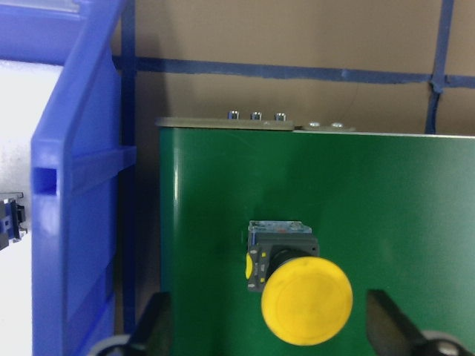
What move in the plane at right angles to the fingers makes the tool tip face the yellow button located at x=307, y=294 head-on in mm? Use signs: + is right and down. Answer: [18, -6]
